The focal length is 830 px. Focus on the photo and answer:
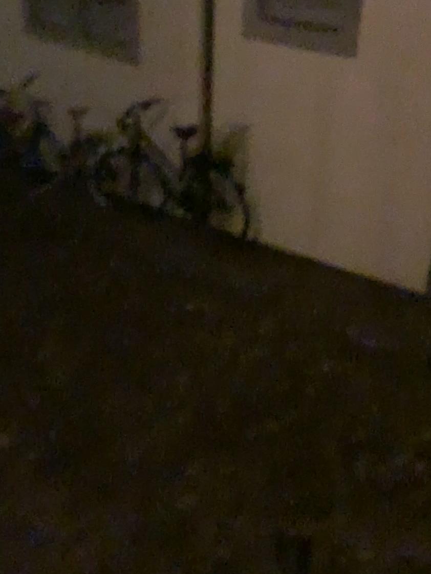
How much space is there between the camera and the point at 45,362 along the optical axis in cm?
460

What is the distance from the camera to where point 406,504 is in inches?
131

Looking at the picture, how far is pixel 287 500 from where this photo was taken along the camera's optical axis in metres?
3.41

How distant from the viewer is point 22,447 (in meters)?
3.83

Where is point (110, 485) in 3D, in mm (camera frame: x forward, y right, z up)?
(3536, -447, -851)

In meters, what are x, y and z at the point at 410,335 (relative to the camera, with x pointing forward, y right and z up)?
(4.81, 1.14, -0.29)

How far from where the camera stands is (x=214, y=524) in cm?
328

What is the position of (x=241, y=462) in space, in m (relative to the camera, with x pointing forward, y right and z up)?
(3.70, 0.12, -0.79)

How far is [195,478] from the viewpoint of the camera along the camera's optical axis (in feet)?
11.8

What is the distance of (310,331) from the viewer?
4.93 meters

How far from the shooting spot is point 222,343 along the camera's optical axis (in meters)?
4.80

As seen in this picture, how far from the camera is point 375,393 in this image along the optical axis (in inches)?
168
